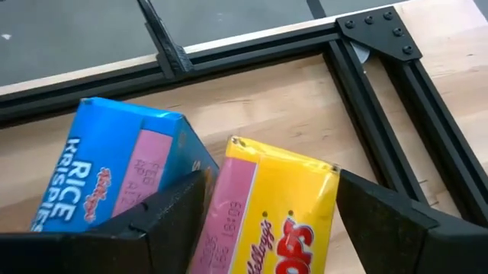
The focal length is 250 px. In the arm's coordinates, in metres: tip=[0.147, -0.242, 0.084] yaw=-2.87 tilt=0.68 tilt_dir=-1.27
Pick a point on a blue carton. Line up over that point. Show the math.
Blue carton: at (134, 148)
Going straight down, the gripper lands at: (272, 179)
Error right in the picture ≈ -0.048 m
Error up in the picture ≈ 0.006 m
Picture right, in the arm's axes = (cos(yaw), sin(yaw)) = (cos(-2.87), sin(-2.87)) = (-0.963, -0.268)
Picture up, in the arm's axes = (-sin(yaw), cos(yaw)) = (0.268, -0.963)
Move = error right · picture right + error up · picture up = -0.048 · (-0.963, -0.268) + 0.006 · (0.268, -0.963) = (0.048, 0.007) m
Goal = tip + move = (0.147, -0.242) + (0.048, 0.007) = (0.195, -0.235) m
Distance to move = √(0.048² + 0.007²) = 0.049 m
Lined up already (within 0.02 m)? 0.049 ≥ 0.02, so no
